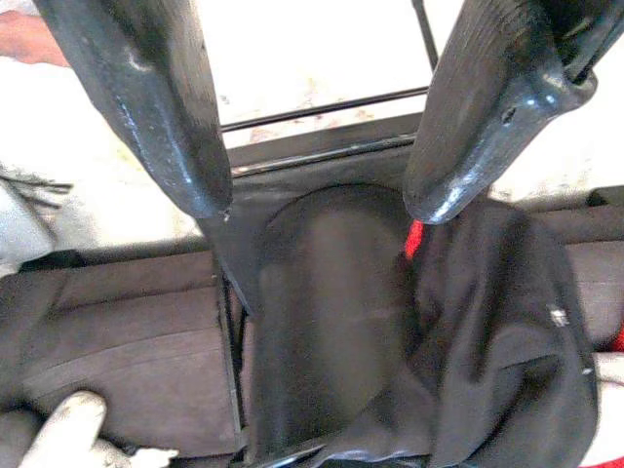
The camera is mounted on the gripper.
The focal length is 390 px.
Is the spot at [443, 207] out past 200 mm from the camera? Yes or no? no
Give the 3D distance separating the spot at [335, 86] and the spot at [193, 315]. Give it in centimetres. approximately 58.4 cm
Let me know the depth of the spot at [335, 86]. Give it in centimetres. approximately 83.0 cm
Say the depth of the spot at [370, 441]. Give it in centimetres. approximately 22.0 cm
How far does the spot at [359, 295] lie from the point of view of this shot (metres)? approximately 0.335 m
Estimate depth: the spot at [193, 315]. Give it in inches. approximately 33.0 in
